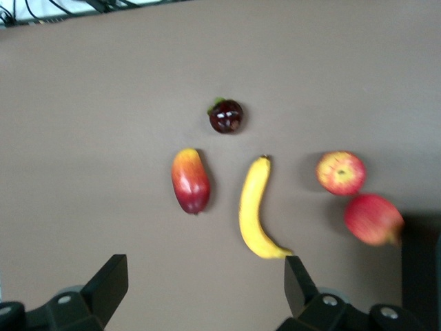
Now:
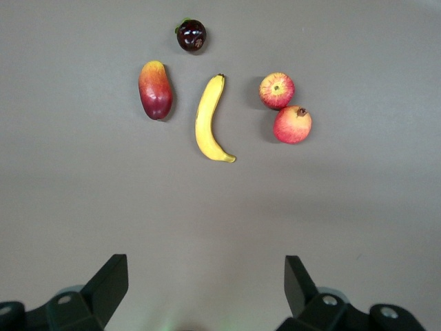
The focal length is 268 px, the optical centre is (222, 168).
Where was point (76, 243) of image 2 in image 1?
out of view
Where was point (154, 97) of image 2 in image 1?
[188, 190]
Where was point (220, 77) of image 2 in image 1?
[265, 160]
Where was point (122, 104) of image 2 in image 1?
[158, 195]
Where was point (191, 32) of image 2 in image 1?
[225, 114]
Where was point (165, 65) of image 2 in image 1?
[199, 151]
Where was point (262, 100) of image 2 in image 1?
[324, 187]
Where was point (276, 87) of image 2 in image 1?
[341, 172]
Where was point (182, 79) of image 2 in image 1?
[220, 163]
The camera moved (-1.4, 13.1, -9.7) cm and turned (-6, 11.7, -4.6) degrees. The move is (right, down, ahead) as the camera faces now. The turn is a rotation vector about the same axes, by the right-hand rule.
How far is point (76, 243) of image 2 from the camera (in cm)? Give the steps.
Match in image 1: out of view, so can't triangulate
Depth ~ 67.6 cm
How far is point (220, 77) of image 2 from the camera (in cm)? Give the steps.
Match in image 1: (265, 160)
Lens distortion: small
Corrected for the turn = (265, 160) rotated by (6, -11.7, 4.6) degrees = (212, 133)
Shift in y = 133 - 77 = 56 px
Pixels from centre = 133 - 168 = -35 px
Depth = (focal length * move down - pixels from centre * move ahead) / shift = (268 * 13.1 - (-35) * (-9.7)) / 56 = (3510.8 - 339.5) / 56 = 3171.3 / 56 = 56.6 cm
